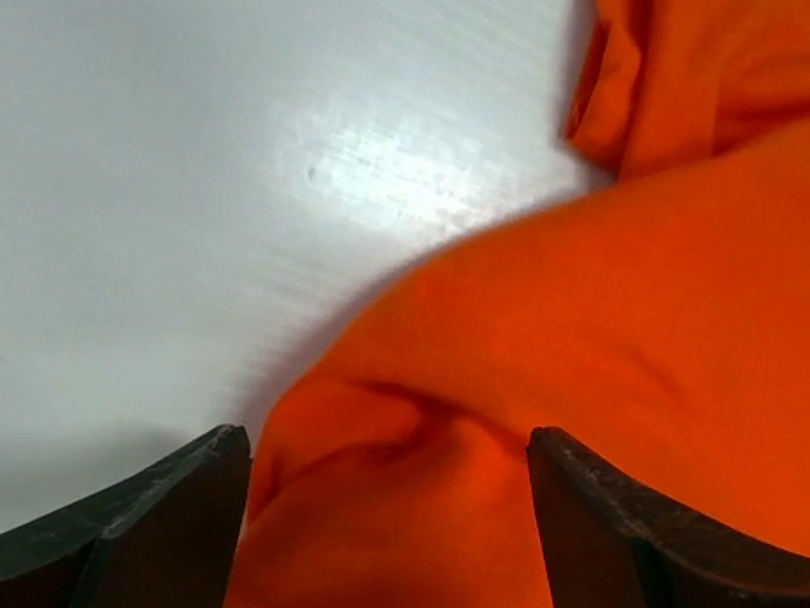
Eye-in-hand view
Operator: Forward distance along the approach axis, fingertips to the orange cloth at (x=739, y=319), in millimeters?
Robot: 62 millimeters in the pointing direction.
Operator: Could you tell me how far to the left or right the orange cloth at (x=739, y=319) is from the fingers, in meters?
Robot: It comes to 0.108 meters to the right.
